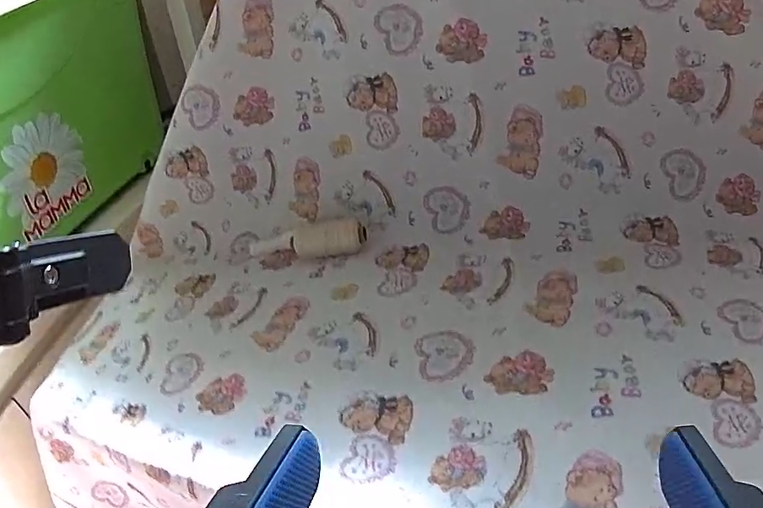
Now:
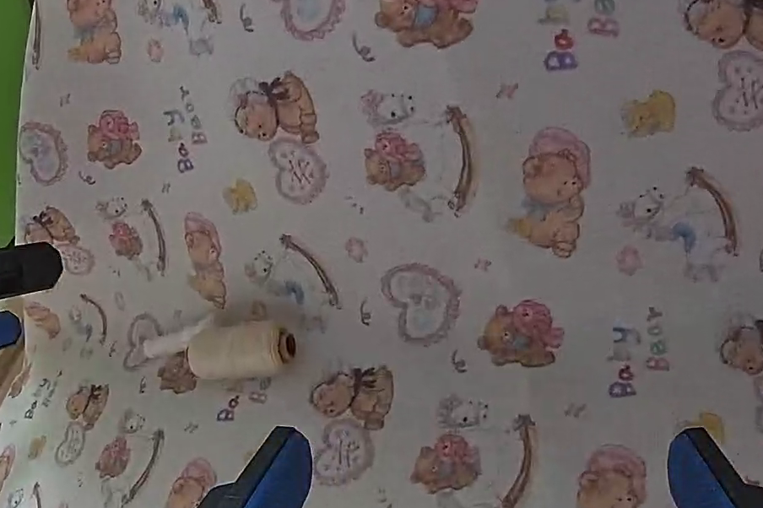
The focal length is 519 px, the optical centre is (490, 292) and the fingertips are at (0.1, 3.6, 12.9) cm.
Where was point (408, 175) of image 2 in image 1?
[446, 131]
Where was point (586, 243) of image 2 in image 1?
[541, 170]
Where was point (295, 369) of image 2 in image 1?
[365, 249]
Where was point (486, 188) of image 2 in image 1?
[487, 139]
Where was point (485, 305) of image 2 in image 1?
[485, 210]
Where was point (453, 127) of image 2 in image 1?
[472, 105]
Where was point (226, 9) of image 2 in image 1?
[352, 35]
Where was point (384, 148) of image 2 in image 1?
[434, 116]
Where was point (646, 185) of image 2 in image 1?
[573, 136]
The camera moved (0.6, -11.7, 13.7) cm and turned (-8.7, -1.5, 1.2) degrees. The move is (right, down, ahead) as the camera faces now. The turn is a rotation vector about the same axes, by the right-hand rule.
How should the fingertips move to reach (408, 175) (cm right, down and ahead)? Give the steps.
In image 1: (446, 131)
Lens distortion: small
With the camera's turn undone = (446, 131) rotated by (8.7, 1.5, -1.2) degrees = (453, 41)
Parallax in y = 41 - 175 = -134 px
Pixels from centre = 41 - 292 = -251 px
Depth = (focal length * move down - pixels from centre * move ahead) / parallax = (519 * (-11.7) - (-251) * 13.7) / (-134) = (-6072.3 - (-3438.7)) / (-134) = -2633.6 / (-134) = 19.7 cm
Right of the camera = (x - centre x) * depth / focal length = (408 - 490) * 19.7 / 519 = -3.1 cm
Down from the camera = (y - centre y) * depth / focal length = (175 - 292) * 19.7 / 519 = -4.4 cm
Offset = (right, down, depth) - fingertips = (-3.1, -4.4, 19.7) - (0.1, 3.6, 12.9) = (-3.2, -8.0, 6.8) cm
If I closed now, would that point be between the fingertips? no
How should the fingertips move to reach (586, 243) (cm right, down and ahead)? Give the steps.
In image 1: (541, 170)
Lens distortion: small
With the camera's turn undone = (541, 170) rotated by (8.7, 1.5, -1.2) degrees = (554, 81)
Parallax in y = 81 - 243 = -162 px
Pixels from centre = 81 - 292 = -211 px
Depth = (focal length * move down - pixels from centre * move ahead) / parallax = (519 * (-11.7) - (-211) * 13.7) / (-162) = (-6072.3 - (-2890.7)) / (-162) = -3181.6 / (-162) = 19.6 cm
Right of the camera = (x - centre x) * depth / focal length = (586 - 490) * 19.6 / 519 = 3.6 cm
Down from the camera = (y - centre y) * depth / focal length = (243 - 292) * 19.6 / 519 = -1.9 cm
Offset = (right, down, depth) - fingertips = (3.6, -1.9, 19.6) - (0.1, 3.6, 12.9) = (3.5, -5.5, 6.7) cm
If I closed now, would that point be between the fingertips? no
